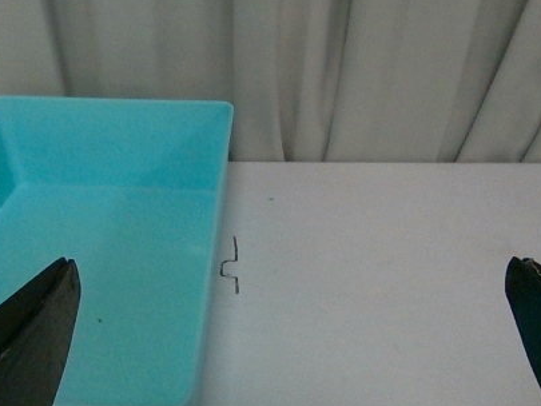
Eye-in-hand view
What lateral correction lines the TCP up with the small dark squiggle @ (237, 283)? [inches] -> left 0.3 inches
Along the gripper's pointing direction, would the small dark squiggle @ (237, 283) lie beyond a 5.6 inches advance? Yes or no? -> yes
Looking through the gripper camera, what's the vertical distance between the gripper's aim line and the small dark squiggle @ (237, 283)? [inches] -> down 10.0 inches
